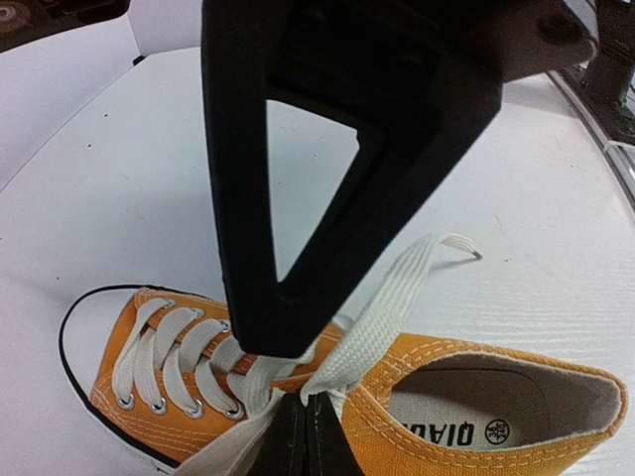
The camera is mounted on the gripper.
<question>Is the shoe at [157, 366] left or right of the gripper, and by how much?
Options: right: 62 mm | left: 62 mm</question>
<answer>left: 62 mm</answer>
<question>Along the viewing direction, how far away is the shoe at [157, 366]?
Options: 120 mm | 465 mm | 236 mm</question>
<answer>120 mm</answer>
